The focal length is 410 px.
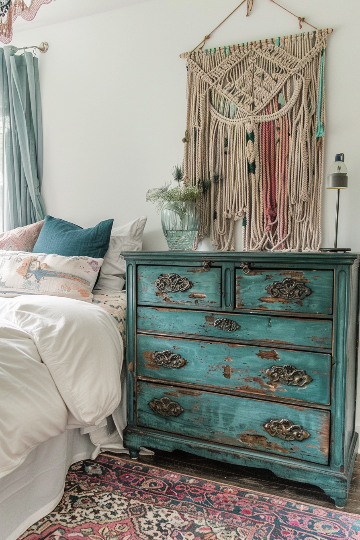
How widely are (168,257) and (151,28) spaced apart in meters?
1.47

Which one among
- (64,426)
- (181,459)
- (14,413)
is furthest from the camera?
(181,459)

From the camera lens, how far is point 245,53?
81.6 inches

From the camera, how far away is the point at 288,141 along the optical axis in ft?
6.61

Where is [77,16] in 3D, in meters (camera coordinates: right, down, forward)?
(-0.64, -1.57, 2.53)

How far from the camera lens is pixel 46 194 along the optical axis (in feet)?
8.96

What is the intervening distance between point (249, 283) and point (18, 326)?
0.90 meters

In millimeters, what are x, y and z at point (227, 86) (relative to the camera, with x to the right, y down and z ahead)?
(247, -952, 2119)

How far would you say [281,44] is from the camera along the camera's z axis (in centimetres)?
201

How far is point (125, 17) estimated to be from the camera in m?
2.40

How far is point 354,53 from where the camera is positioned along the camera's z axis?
6.24 ft

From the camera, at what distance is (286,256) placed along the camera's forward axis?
1493 millimetres

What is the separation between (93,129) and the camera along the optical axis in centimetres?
255

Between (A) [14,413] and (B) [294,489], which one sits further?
(B) [294,489]

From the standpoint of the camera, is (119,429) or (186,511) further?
(119,429)

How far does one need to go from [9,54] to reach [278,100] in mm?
1809

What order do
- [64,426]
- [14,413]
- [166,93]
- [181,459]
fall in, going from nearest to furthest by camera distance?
1. [14,413]
2. [64,426]
3. [181,459]
4. [166,93]

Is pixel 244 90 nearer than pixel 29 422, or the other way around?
pixel 29 422

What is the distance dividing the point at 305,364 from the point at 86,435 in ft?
3.31

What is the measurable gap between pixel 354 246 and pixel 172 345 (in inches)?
39.4

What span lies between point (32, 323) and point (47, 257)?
1.79 feet

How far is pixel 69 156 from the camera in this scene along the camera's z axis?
8.66ft

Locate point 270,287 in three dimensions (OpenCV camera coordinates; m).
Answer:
(0.34, 0.07, 1.55)
